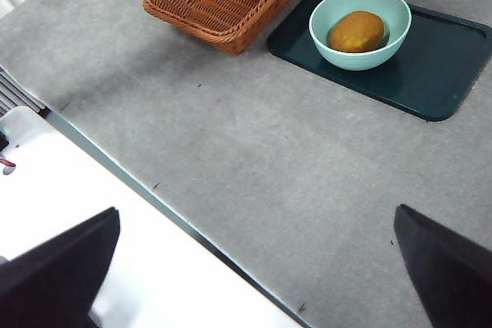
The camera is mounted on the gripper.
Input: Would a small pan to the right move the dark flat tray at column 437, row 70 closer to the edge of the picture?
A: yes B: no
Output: B
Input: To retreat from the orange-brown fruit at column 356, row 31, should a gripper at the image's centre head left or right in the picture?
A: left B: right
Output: A
